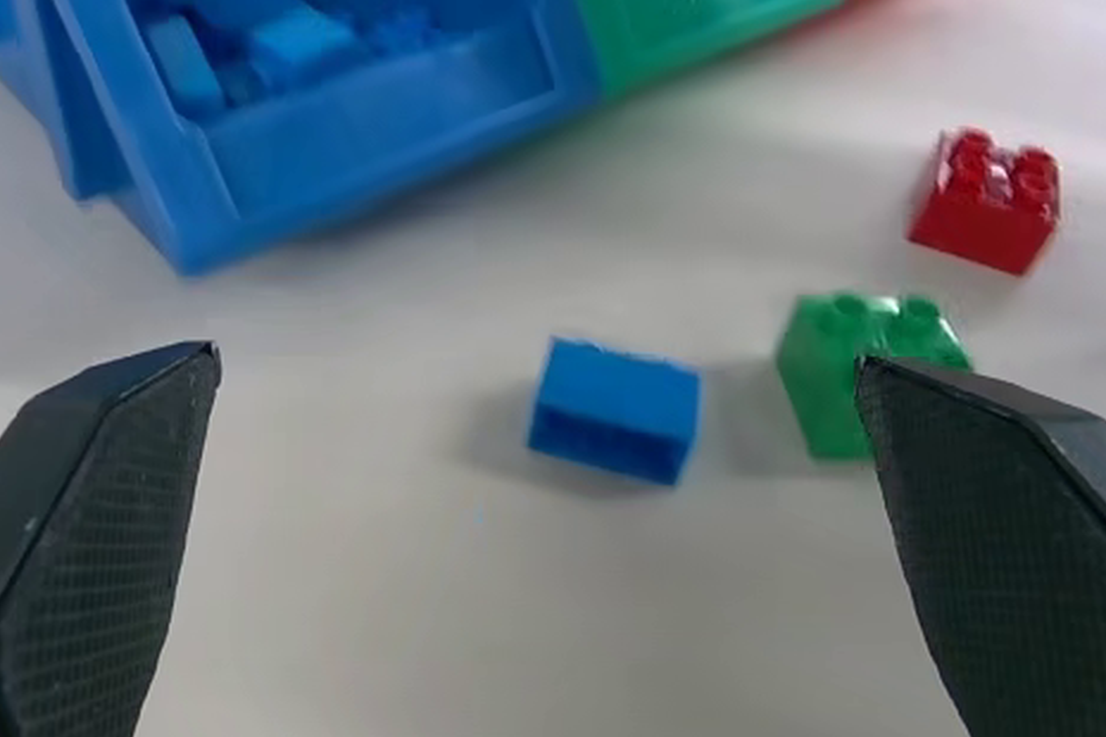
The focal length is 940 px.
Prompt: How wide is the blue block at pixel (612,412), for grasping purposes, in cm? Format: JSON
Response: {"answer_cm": 3.1}

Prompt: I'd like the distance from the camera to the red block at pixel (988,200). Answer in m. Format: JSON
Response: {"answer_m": 0.241}

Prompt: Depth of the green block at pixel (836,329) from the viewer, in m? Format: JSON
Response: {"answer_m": 0.199}

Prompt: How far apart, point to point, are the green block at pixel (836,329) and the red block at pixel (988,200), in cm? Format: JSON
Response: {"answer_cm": 7.8}

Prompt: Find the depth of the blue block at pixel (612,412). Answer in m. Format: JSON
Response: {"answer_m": 0.180}

